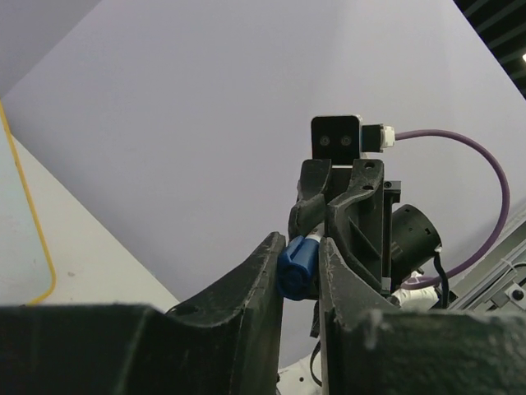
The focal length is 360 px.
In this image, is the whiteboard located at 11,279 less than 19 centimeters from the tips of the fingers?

Nope

